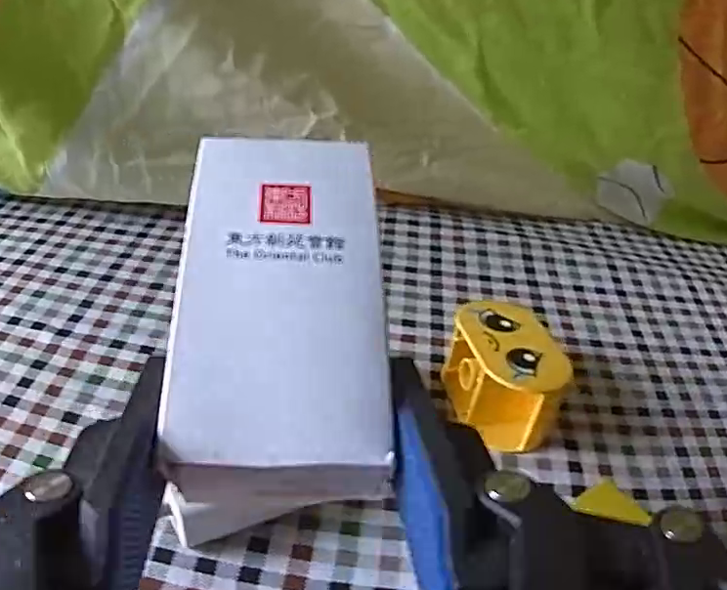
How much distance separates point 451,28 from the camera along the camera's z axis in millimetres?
296

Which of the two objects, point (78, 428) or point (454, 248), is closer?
point (78, 428)

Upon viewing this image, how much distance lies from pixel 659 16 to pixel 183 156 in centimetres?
28.9

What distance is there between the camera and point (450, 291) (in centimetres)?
32.1

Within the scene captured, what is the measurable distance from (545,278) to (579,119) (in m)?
0.095

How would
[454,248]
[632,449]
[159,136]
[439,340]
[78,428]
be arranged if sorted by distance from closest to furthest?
[78,428]
[632,449]
[439,340]
[159,136]
[454,248]

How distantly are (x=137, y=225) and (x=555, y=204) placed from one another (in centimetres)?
26.7

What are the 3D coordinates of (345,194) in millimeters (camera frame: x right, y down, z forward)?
(-4, -21, 127)

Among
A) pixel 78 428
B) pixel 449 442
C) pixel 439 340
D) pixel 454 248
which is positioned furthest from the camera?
pixel 454 248

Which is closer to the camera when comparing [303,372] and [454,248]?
[303,372]

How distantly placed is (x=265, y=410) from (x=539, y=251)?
288mm

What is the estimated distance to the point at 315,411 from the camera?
0.101 m

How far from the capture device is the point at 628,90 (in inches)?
12.04

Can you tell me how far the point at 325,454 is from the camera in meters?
0.097

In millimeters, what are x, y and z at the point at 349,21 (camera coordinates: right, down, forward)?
(-5, -147, 301)

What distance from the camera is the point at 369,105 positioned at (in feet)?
1.089

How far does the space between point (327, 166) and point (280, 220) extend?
0.018 metres

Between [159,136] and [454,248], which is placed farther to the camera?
[454,248]

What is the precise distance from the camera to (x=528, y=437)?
0.220 m

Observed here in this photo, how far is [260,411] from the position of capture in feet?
0.326

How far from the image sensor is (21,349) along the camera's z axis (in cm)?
23.7

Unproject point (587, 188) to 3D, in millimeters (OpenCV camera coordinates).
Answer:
(147, -65, 366)

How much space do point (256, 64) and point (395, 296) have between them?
14.7 cm
